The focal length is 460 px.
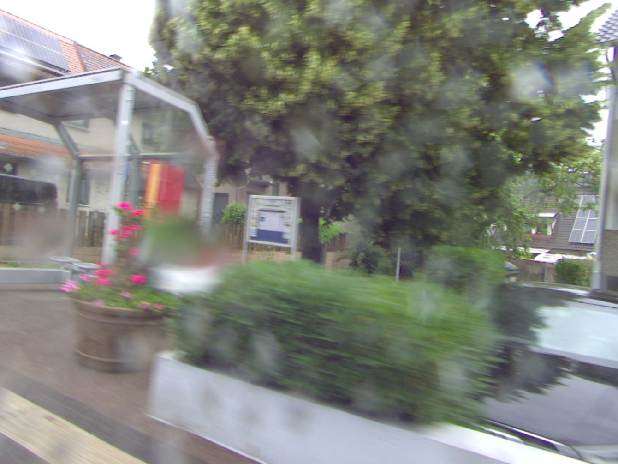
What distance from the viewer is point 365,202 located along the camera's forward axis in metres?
7.74

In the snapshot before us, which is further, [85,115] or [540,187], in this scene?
[540,187]

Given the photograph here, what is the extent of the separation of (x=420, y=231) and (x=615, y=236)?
258 inches

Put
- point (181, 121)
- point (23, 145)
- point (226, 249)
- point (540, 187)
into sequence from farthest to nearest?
1. point (540, 187)
2. point (226, 249)
3. point (23, 145)
4. point (181, 121)

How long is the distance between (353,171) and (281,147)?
1.35 m

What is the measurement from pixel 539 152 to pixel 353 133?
497 centimetres

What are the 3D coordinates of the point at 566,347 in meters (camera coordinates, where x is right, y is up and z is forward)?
(2.93, -1.28, 5.42)

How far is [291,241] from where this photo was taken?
24.2 feet

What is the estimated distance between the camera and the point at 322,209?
12740mm

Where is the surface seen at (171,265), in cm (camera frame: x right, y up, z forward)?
(-124, -29, 401)

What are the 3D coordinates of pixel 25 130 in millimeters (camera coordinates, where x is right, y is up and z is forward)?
(-9197, 3150, 14139)

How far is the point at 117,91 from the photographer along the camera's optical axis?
499 cm

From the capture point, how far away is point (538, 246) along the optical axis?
4848cm

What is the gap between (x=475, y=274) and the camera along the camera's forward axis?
7544 mm

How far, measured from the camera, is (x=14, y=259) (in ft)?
32.4

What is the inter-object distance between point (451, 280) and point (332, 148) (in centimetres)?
309

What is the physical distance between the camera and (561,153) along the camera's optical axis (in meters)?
9.14

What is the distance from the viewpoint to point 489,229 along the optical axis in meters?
32.0

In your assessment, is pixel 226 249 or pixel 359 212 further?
pixel 226 249

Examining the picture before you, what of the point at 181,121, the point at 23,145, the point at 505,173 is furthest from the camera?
the point at 23,145

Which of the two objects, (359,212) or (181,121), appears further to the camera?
(359,212)

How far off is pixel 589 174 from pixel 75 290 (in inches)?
1055

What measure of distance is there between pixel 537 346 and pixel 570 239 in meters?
48.4
